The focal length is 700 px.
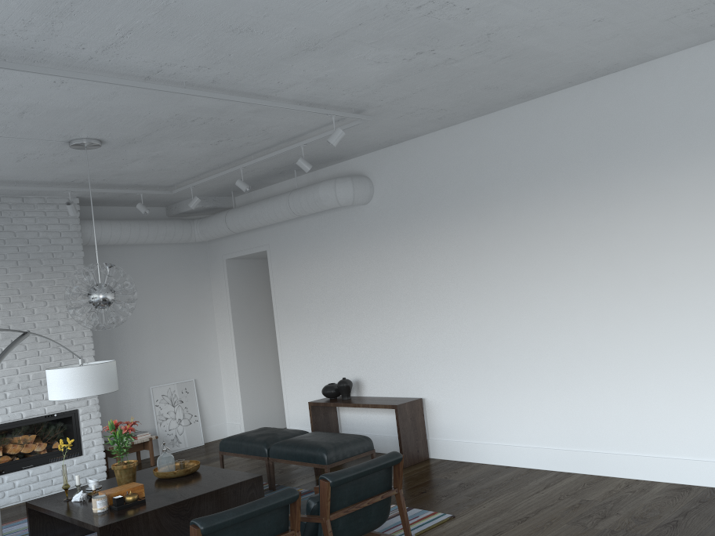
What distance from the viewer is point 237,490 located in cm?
528

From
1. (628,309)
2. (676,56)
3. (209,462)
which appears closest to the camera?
(676,56)

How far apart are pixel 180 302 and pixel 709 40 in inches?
274

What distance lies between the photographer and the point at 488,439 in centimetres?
650

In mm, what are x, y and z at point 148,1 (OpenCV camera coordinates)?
(-1005, -1285, 3394)

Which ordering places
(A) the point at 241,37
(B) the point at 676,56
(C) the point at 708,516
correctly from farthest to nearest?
(B) the point at 676,56 → (C) the point at 708,516 → (A) the point at 241,37

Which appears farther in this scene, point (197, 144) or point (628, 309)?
point (197, 144)

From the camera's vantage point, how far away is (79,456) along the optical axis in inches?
303

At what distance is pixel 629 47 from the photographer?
4873 millimetres

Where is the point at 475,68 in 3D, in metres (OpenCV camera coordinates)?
(0.84, -1.42, 4.97)

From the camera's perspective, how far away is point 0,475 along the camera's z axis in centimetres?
714

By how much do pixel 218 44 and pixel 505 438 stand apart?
4.28 meters

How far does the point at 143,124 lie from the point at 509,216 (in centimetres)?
319

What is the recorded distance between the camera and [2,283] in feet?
24.2

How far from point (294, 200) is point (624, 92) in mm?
3651

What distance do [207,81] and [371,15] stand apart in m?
1.32

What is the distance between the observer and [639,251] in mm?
5375

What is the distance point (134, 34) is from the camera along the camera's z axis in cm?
377

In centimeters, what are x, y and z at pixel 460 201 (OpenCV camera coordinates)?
(98, -63, 660)

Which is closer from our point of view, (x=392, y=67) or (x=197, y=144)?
(x=392, y=67)

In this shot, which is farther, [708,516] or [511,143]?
[511,143]

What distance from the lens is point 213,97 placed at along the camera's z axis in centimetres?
471

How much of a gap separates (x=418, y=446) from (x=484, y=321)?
1462mm
